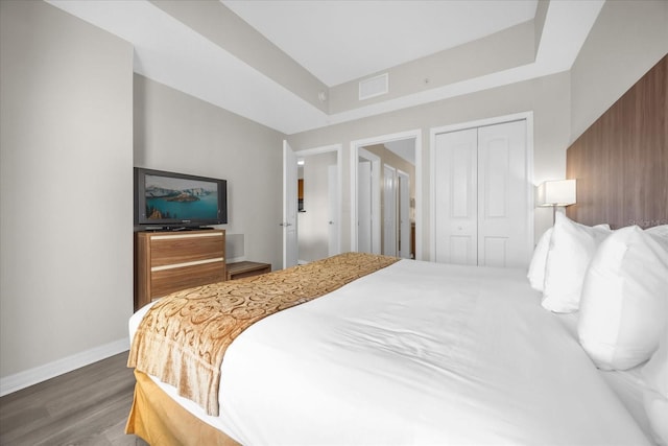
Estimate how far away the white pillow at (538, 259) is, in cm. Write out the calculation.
Opposite edges: (550, 227), (540, 292)
True span ≈ 35.2 cm
Span in the image = √((550 − 540)² + (292 − 227)²) = 66 px
Focal length ≈ 270 px
Depth = focal length × true span / span in the image = 270 × 35.2 / 66 = 144.0 cm
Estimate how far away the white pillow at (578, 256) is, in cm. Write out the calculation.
Opposite edges: (583, 224), (559, 313)
True span ≈ 35.8 cm
Span in the image = √((583 − 559)² + (313 − 224)²) = 92 px
Depth = focal length × true span / span in the image = 270 × 35.8 / 92 = 105.1 cm
